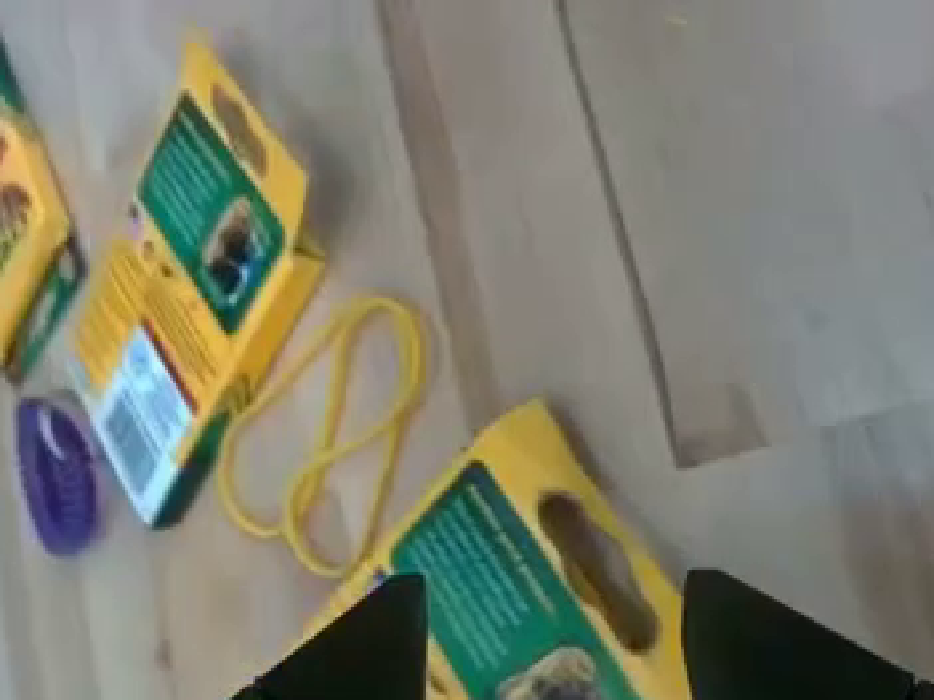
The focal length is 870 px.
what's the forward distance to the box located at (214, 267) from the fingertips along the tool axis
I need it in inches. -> 5.0
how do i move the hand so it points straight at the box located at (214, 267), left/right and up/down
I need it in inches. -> left: 3.2 / up: 1.1
